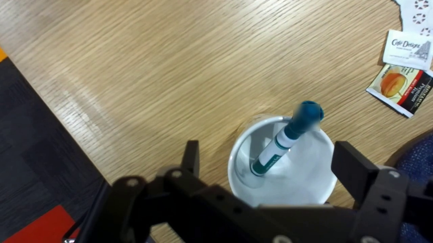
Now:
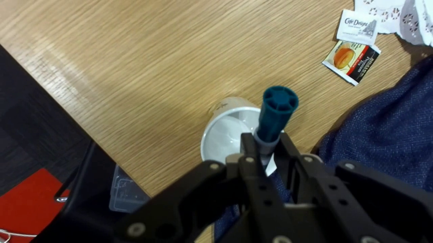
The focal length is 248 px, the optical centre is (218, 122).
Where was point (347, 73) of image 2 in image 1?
[399, 103]
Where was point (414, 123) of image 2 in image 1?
out of view
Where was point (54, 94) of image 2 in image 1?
[64, 121]
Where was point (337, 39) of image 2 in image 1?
[384, 63]
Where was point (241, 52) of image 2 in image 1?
[270, 77]
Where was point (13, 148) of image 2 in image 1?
[33, 183]
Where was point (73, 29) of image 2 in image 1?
[90, 52]
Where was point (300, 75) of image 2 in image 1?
[340, 104]
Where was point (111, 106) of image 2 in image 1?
[123, 136]
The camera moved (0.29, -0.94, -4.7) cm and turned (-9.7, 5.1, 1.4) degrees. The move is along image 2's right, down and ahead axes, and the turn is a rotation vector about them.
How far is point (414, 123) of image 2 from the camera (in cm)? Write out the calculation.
Same point in image 1: out of view, so can't triangulate
Estimated depth ≈ 34.1 cm
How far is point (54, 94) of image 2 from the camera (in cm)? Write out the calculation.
Same point in image 1: (64, 121)
Lens distortion: small
Corrected for the turn = (64, 121) rotated by (9.7, -5.1, -1.4) degrees = (28, 82)
Disparity in x = 28 - 54 = -26 px
Pixels from centre = 28 - 218 = -190 px
Depth = (focal length · move right - pixels from centre · move ahead) / disparity = (248 · 0.29 - (-190) · (-4.7)) / (-26) = (71.92 - 893) / (-26) = -821.08 / (-26) = 31.6 cm
